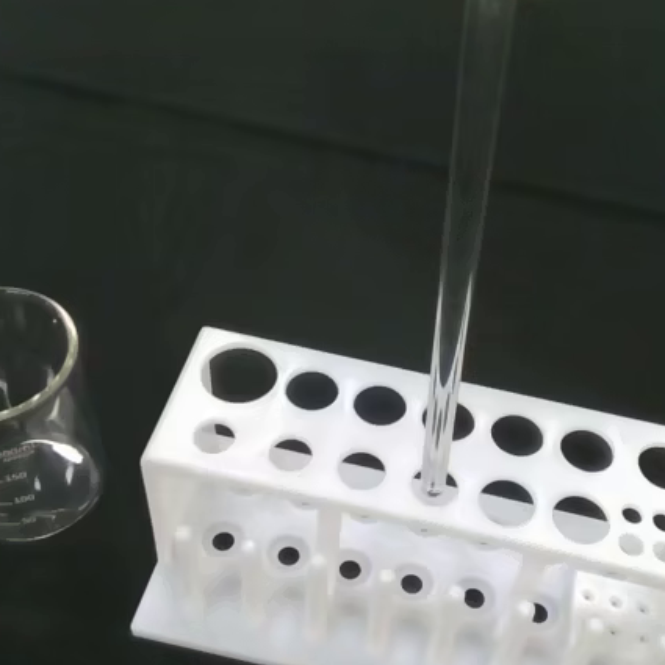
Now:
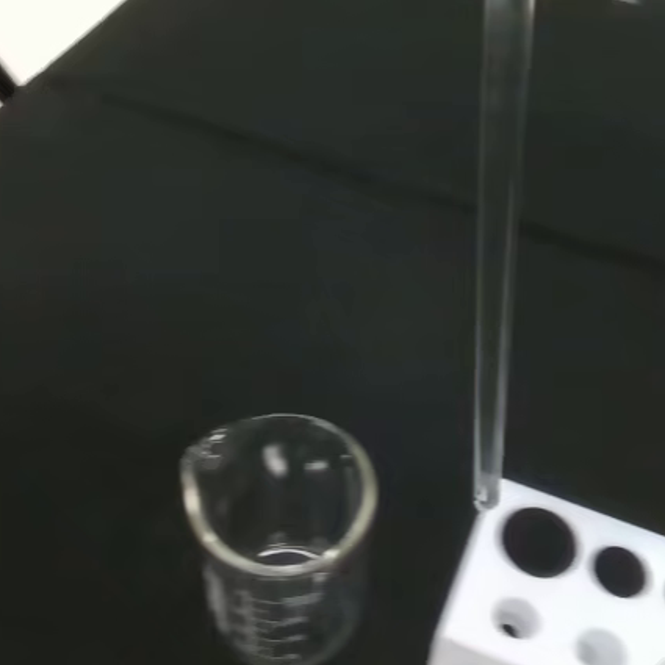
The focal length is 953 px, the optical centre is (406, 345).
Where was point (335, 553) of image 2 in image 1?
[37, 396]
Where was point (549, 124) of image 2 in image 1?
[292, 42]
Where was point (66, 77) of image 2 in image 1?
out of view
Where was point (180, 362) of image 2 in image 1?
out of view
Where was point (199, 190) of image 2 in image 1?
out of view
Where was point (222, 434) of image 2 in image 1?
out of view
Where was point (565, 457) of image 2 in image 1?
[304, 330]
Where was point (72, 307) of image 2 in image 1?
out of view
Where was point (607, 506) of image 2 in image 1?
hidden
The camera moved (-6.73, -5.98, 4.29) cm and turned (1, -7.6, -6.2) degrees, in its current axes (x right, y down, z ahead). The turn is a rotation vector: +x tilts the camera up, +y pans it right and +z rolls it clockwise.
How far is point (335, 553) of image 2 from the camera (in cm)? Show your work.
Same point in image 1: (37, 396)
Lens distortion: small
Corrected for the turn = (37, 396) rotated by (-1, 7.6, 6.2) degrees = (172, 378)
Parallax in y = 378 − 553 = -175 px
Pixels from centre = 378 − 345 = 33 px
Depth = (focal length × move down − pixels from centre × move ahead) ÷ parallax = (953 × (-5.98) − 33 × 4.29) ÷ (-175) = (-5698.94 − 141.57) ÷ (-175) = -5840.51 ÷ (-175) = 33.4 cm
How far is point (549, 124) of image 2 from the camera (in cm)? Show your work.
Same point in image 1: (292, 42)
Lens distortion: small
Corrected for the turn = (292, 42) rotated by (-1, 7.6, 6.2) degrees = (451, 58)
Parallax in x = 451 − 549 = -98 px
Pixels from centre = 451 − 406 = 45 px
Depth = (focal length × move right − pixels from centre × move ahead) ÷ parallax = (953 × (-6.73) − 45 × 4.29) ÷ (-98) = (-6413.69 − 193.05) ÷ (-98) = -6606.74 ÷ (-98) = 67.4 cm
